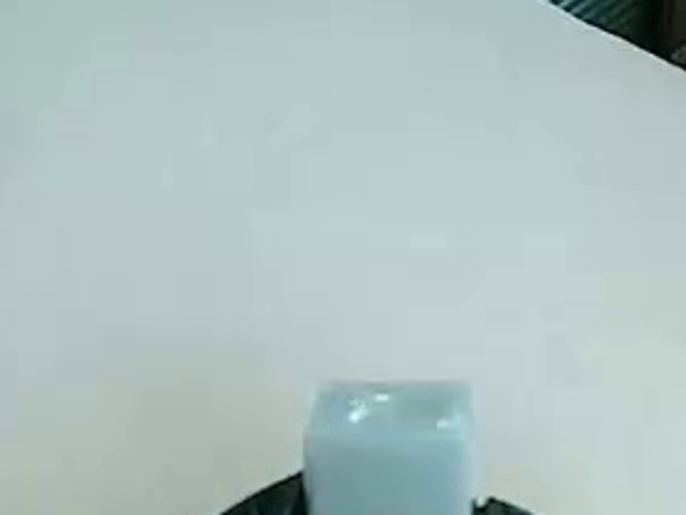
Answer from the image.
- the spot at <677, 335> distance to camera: 41 centimetres.
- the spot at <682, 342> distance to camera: 41 centimetres.
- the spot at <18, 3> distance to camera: 57 centimetres.
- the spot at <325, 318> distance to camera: 43 centimetres.
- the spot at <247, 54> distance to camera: 54 centimetres.
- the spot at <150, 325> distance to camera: 43 centimetres.
